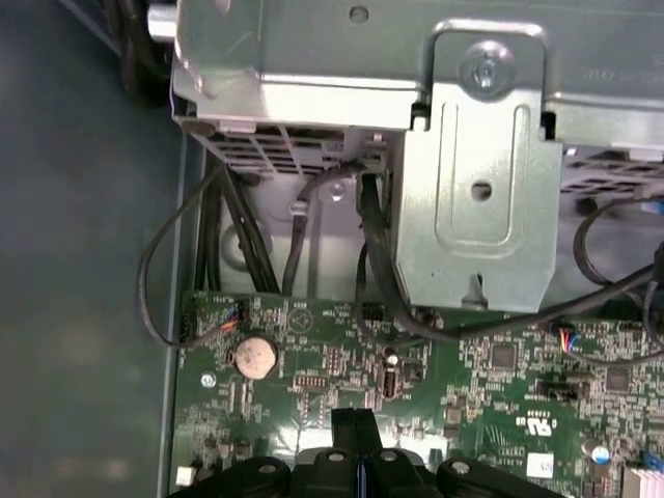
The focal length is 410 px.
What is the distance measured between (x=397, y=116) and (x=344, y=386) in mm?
135

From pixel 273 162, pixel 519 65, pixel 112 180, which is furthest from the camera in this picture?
pixel 273 162

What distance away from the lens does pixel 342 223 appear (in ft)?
0.720

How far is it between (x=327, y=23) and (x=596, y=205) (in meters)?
0.178

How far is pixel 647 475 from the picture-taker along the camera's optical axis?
0.638ft

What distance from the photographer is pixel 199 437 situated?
206 millimetres

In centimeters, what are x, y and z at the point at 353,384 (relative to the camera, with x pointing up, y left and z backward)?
(-6.5, -1.2, -20.5)

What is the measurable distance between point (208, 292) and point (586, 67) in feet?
0.588

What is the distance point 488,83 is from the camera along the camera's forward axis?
0.408 ft

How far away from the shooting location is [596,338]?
0.204m

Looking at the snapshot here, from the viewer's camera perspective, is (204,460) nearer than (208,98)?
No

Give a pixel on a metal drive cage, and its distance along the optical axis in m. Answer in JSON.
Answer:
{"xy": [477, 187], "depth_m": 0.125}

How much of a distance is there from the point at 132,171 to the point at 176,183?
0.040m

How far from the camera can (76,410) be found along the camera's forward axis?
132 millimetres

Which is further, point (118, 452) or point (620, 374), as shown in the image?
point (620, 374)

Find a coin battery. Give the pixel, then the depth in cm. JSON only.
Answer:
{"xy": [256, 358], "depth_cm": 20.0}

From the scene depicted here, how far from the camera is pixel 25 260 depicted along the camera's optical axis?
107mm

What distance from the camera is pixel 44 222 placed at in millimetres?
113

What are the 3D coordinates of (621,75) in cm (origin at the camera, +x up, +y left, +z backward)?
(5.4, -8.8, -12.3)
